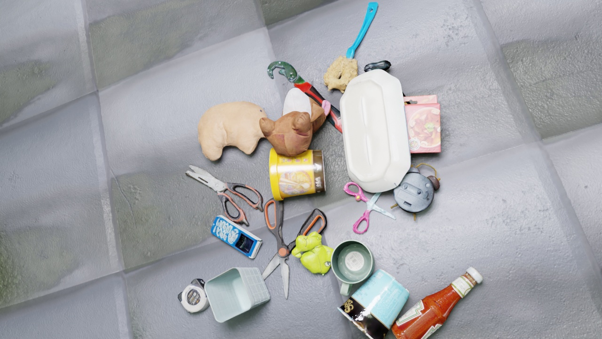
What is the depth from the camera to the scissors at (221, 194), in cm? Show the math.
Edge pixels: (185, 172), (262, 211)
True size across the line of sight ≈ 20.7 cm
Size in the image = sqrt((262 - 185)^2 + (211 - 172)^2) = 86 px
Focal length ≈ 430 px
Depth = focal length * true size / size in the image = 430 * 20.7 / 86 = 103.5 cm
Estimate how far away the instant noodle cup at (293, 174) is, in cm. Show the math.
Edge pixels: (268, 173), (324, 173)
True size across the line of sight ≈ 12.4 cm
Size in the image = 324 - 268 = 56 px
Depth = focal length * true size / size in the image = 430 * 12.4 / 56 = 95.2 cm
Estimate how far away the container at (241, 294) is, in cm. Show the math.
Edge pixels: (209, 303), (263, 279)
True size across the line of sight ≈ 12.6 cm
Size in the image = sqrt((263 - 209)^2 + (303 - 279)^2) = 59 px
Depth = focal length * true size / size in the image = 430 * 12.6 / 59 = 91.8 cm
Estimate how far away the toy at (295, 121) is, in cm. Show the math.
Edge pixels: (273, 148), (321, 102)
True size across the line of sight ≈ 14.4 cm
Size in the image = sqrt((321 - 273)^2 + (148 - 102)^2) = 66 px
Depth = focal length * true size / size in the image = 430 * 14.4 / 66 = 93.8 cm
